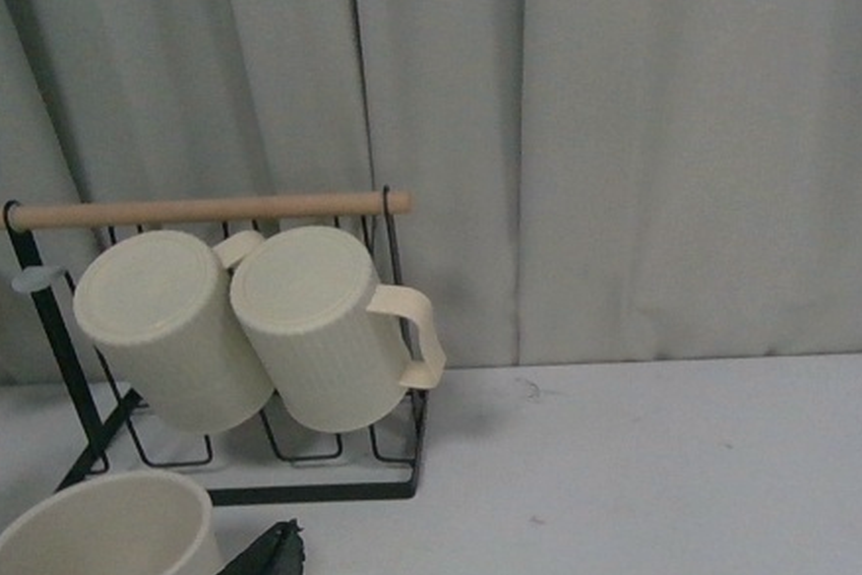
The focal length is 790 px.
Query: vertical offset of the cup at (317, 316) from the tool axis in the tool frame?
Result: The gripper should go 111 millimetres down.
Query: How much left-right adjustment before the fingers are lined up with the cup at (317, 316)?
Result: That's 113 millimetres to the left.
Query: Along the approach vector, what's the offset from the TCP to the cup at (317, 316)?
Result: 270 millimetres more.
